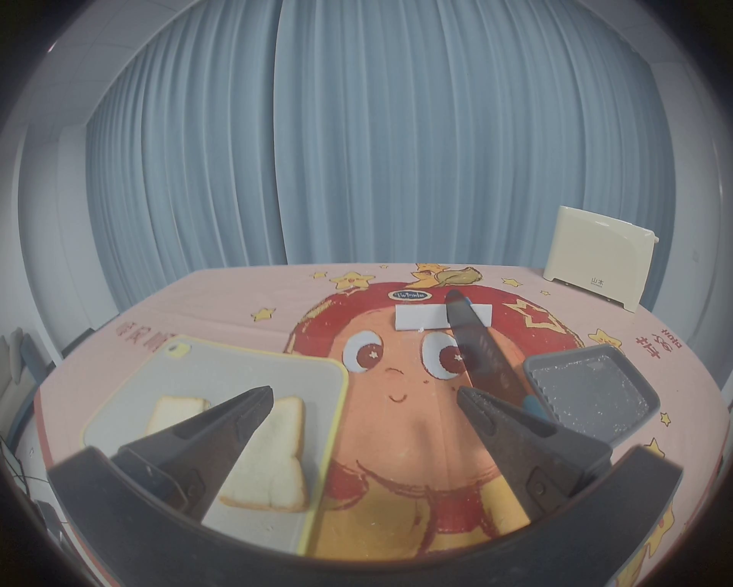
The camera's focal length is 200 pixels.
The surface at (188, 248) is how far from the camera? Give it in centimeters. It's 105.7 centimeters away.
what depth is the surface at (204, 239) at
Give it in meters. It's 1.019 meters away.
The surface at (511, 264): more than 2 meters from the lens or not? No.
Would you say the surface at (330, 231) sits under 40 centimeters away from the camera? No.
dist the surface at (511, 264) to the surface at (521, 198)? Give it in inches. Somewhere around 13.5 inches.
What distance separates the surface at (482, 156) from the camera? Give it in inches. Somewhere near 27.2 inches.
